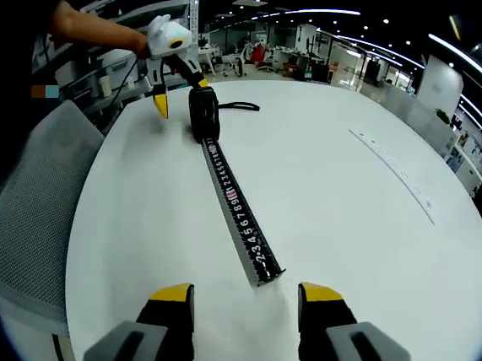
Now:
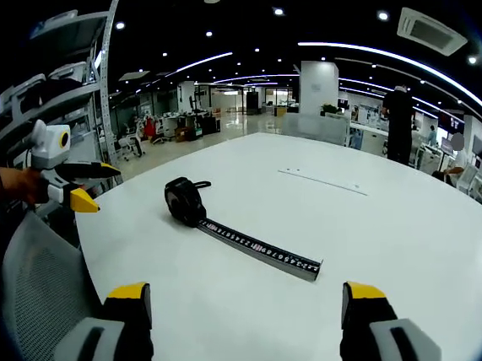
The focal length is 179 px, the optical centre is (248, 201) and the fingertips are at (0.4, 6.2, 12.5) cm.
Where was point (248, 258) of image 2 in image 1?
[215, 201]
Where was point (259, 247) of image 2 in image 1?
[233, 195]
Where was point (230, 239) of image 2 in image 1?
[216, 169]
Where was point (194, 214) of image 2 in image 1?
[204, 128]
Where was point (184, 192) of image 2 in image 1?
[207, 101]
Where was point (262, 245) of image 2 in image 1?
[237, 195]
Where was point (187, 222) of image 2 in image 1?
[196, 134]
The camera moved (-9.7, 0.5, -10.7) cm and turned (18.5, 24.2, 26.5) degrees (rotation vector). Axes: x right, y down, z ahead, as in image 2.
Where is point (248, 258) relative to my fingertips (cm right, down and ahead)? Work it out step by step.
Same point in image 1: (215, 201)
Lens distortion: small
Without the rotation = (215, 201) rotated by (-18.5, -24.2, -26.5) degrees = (141, 306)
Parallax in x = 141 − 248 = -107 px
Pixels from centre = 141 − 248 = -107 px
Depth = (focal length × move right − pixels from centre × move ahead) ÷ parallax = (179 × (-9.7) − (-107) × (-10.7)) ÷ (-107) = (-1736.3 − 1144.9) ÷ (-107) = -2881.2 ÷ (-107) = 26.9 cm
Right of the camera ≈ 0.0 cm
Down from the camera ≈ 8.8 cm
Offset = (right, down, depth) − fingertips = (0.0, 8.8, 26.9) − (0.4, 6.2, 12.5) = (-0.4, 2.6, 14.4) cm
Between the fingers? no
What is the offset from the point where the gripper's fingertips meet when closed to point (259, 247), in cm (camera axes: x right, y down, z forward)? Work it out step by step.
Same point in image 1: (233, 195)
Lens distortion: small
Without the rotation = (233, 195) rotated by (-18.5, -24.2, -26.5) degrees = (162, 285)
Parallax in x = 162 − 259 = -97 px
Pixels from centre = 162 − 248 = -86 px
Depth = (focal length × move right − pixels from centre × move ahead) ÷ parallax = (179 × (-9.7) − (-86) × (-10.7)) ÷ (-97) = (-1736.3 − 920.2) ÷ (-97) = -2656.5 ÷ (-97) = 27.4 cm
Right of the camera ≈ 1.7 cm
Down from the camera ≈ 7.2 cm
Offset = (right, down, depth) − fingertips = (1.7, 7.2, 27.4) − (0.4, 6.2, 12.5) = (1.3, 1.0, 14.9) cm
Between the fingers? no
